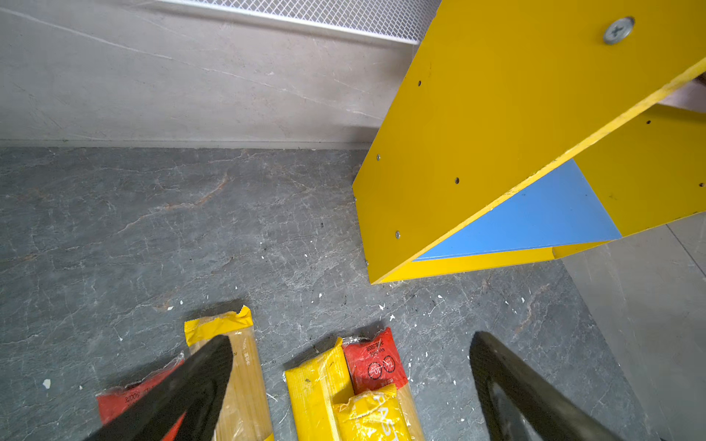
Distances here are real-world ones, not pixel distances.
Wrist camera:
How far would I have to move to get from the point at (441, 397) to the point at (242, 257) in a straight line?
15.4 in.
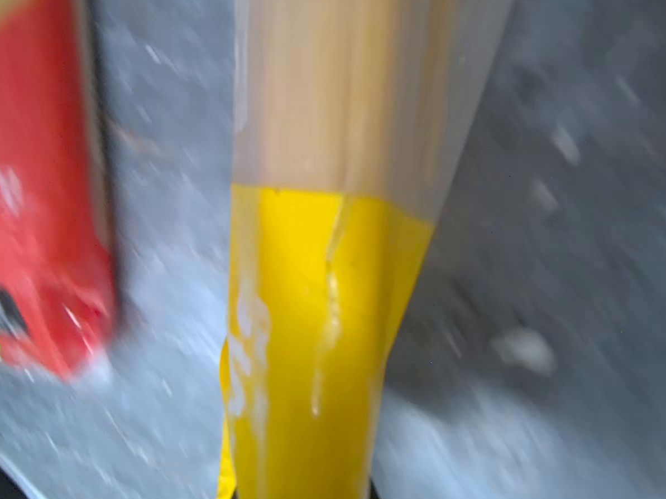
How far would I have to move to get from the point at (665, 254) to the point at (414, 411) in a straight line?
2.9 in.
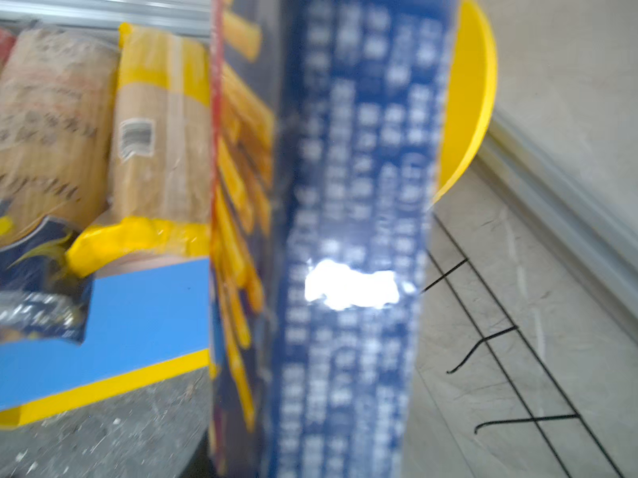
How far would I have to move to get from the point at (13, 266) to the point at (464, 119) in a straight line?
11.9 in.
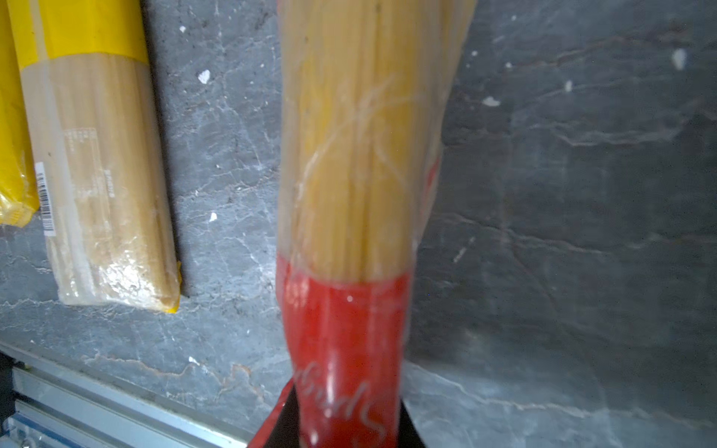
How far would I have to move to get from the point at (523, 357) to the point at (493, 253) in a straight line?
1.8 in.
